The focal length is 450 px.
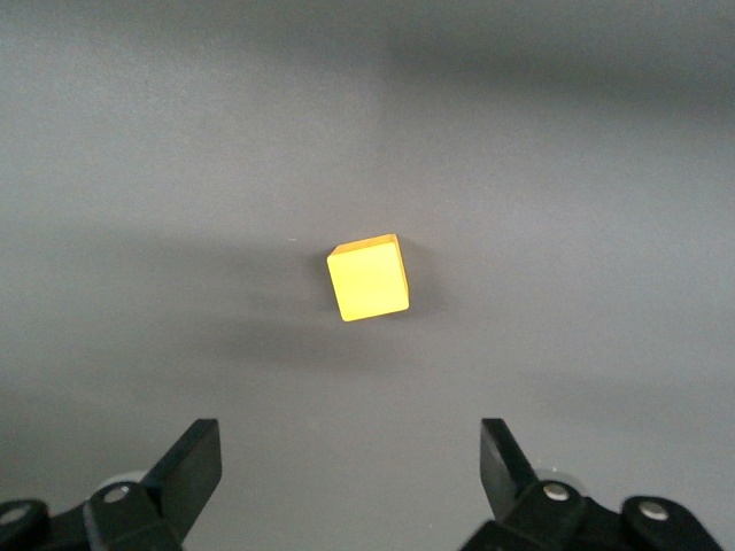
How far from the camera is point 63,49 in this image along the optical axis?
348 millimetres

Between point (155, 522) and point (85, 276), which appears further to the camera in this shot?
point (85, 276)

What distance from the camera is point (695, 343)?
364 millimetres

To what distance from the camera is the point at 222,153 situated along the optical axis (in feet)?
1.172

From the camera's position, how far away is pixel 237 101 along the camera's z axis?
348 millimetres

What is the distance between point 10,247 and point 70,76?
159 millimetres

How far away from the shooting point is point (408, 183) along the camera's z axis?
13.87 inches

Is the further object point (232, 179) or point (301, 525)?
point (301, 525)

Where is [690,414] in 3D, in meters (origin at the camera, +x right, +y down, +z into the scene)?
(0.275, 0.118, 0.378)

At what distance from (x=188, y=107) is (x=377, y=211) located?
17.1 cm

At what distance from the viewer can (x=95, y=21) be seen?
34.2cm

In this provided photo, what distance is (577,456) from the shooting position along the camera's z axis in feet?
1.290

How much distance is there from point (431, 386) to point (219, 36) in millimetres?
331

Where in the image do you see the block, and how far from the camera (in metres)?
(368, 278), 0.316 metres

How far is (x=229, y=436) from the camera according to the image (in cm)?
41.3

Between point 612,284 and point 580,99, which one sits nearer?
point 580,99

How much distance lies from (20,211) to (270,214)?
220 millimetres

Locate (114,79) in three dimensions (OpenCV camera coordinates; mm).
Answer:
(-204, -157, 351)
